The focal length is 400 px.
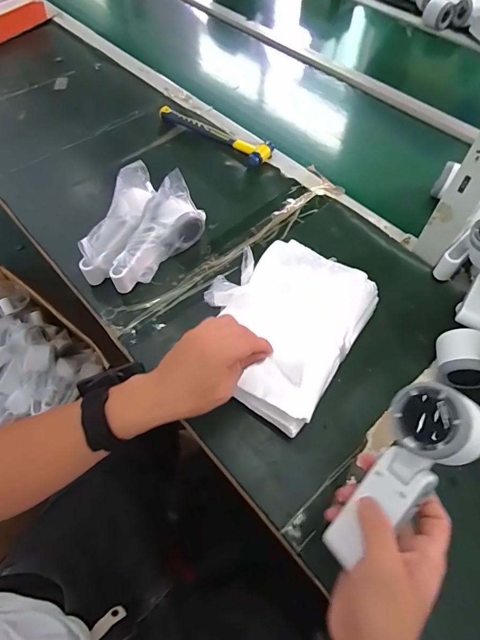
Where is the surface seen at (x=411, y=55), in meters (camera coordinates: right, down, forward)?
(0.509, -0.788, 1.175)

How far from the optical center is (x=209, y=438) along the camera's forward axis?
45.3 cm

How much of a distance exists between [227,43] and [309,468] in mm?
1699

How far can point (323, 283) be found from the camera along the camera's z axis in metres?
0.517

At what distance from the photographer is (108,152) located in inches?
28.81

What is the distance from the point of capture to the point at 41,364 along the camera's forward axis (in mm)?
845

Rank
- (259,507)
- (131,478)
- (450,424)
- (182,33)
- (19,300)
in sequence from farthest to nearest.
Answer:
1. (182,33)
2. (19,300)
3. (131,478)
4. (259,507)
5. (450,424)

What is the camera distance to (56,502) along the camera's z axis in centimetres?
58.1

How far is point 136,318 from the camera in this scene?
533 mm

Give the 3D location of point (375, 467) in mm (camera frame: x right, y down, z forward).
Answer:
(114, 124, 343)

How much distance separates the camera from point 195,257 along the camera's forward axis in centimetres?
59.9

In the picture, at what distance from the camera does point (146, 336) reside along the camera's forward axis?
51.7cm

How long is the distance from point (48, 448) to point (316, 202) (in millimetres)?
512

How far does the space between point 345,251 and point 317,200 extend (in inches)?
4.00

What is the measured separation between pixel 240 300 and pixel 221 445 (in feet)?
0.559

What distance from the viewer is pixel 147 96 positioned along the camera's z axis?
81.4 cm

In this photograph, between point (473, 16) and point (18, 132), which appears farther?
point (473, 16)

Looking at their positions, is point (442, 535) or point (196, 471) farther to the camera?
point (196, 471)

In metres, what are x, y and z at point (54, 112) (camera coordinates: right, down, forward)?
(-0.375, -0.420, 0.778)

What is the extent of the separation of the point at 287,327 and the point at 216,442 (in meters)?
0.157

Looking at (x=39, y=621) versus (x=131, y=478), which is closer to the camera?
(x=39, y=621)

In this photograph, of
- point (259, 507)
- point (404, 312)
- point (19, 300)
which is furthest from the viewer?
point (19, 300)

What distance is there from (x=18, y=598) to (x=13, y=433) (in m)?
0.269
